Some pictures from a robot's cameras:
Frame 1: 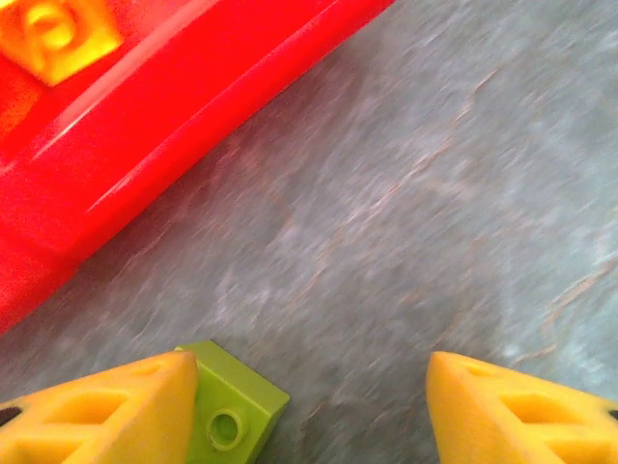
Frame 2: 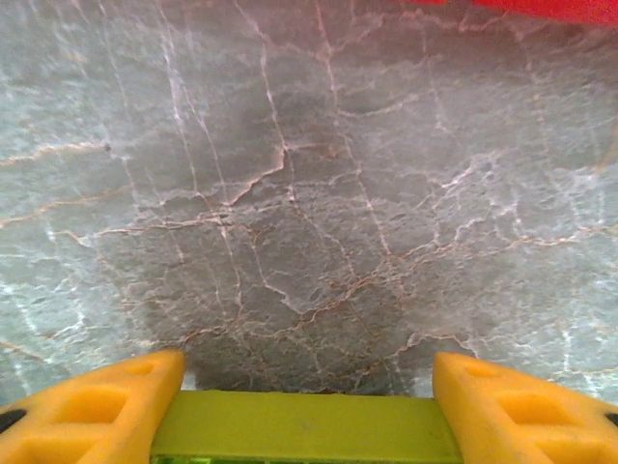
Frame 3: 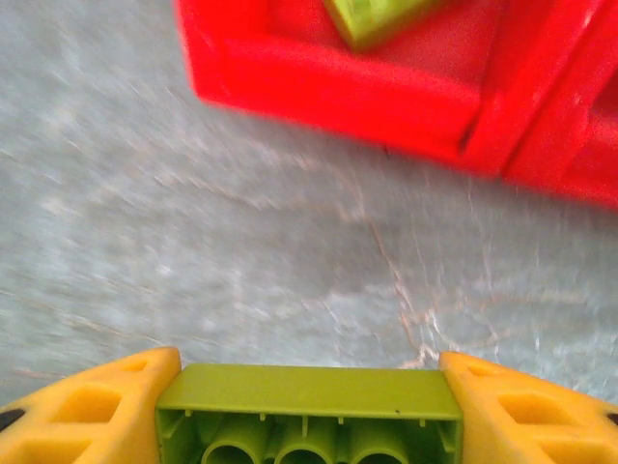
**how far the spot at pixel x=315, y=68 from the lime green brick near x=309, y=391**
Approx. 4.0 in

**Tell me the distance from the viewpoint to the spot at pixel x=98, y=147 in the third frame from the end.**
Approx. 3.5 in

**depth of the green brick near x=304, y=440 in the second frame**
Approx. 3.0 in

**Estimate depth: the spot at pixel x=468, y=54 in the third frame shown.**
Approx. 6.4 in

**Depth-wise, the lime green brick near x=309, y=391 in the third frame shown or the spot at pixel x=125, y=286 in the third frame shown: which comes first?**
The lime green brick near x=309, y=391 in the third frame shown

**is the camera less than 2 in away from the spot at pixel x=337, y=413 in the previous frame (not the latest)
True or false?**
False

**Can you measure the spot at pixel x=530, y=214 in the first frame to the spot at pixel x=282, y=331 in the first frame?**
Approx. 3.1 in

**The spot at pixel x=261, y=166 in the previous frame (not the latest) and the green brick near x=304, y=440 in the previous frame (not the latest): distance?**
Approx. 2.4 in

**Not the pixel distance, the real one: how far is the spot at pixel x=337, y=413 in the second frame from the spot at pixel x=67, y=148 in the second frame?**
Approx. 3.4 in

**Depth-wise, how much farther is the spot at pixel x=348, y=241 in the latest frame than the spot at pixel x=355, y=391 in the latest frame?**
Approx. 3.7 in

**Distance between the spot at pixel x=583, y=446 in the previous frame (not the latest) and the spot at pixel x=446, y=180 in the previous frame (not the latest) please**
Approx. 2.2 in

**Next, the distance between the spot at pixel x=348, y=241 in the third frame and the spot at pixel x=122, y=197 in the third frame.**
Approx. 4.4 in

